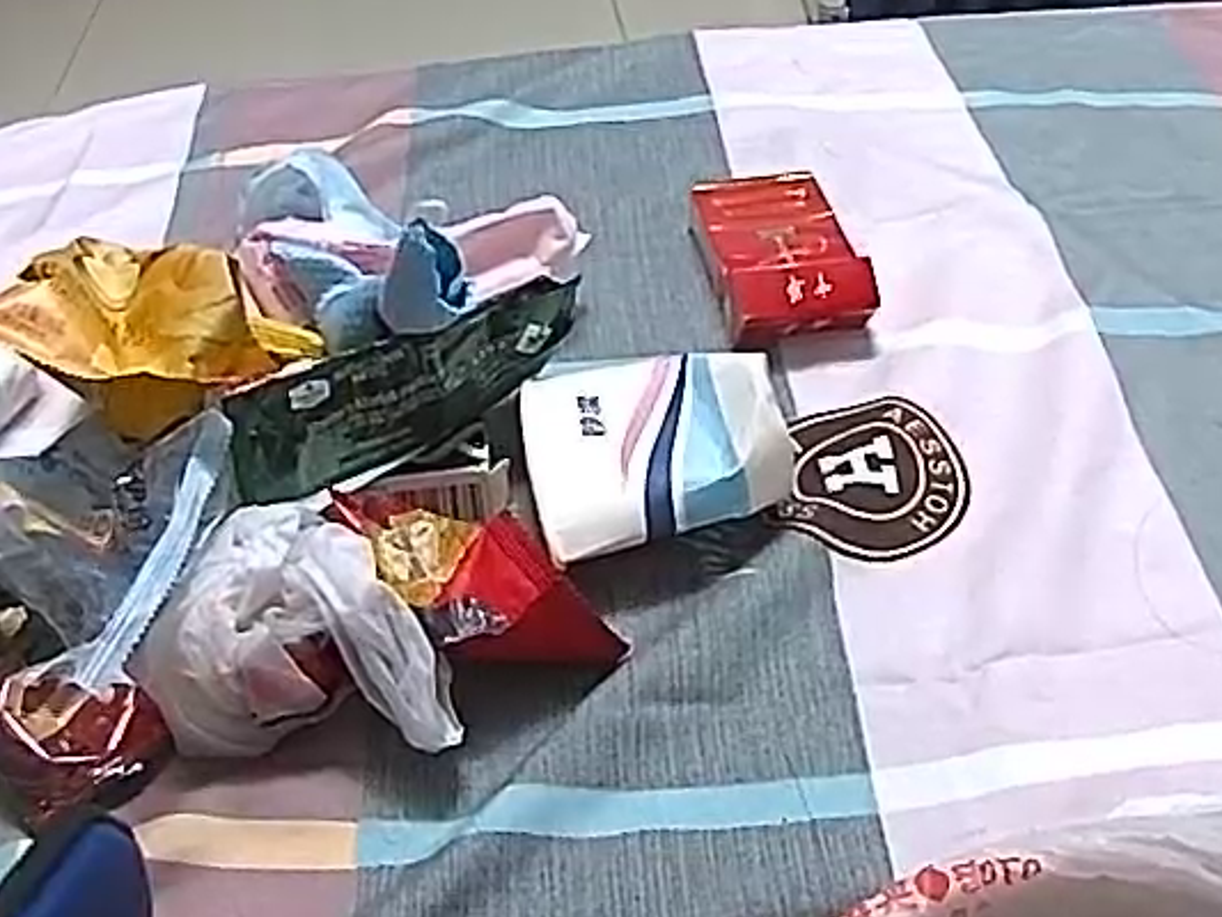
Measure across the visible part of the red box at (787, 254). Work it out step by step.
Actual size ≈ 5.9 cm
Opposite edges: (711, 270), (848, 242)
Apparent size = √((848 − 711)² + (270 − 242)²) = 140 px
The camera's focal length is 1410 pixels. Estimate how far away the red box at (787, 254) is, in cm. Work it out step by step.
Depth = focal length × actual size / apparent size = 1410 × 5.9 / 140 = 59.4 cm
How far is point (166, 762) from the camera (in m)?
0.397
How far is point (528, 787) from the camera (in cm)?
39.1
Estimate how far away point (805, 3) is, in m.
1.911
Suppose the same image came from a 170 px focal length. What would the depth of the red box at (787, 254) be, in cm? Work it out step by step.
Depth = focal length × actual size / apparent size = 170 × 5.9 / 140 = 7.2 cm
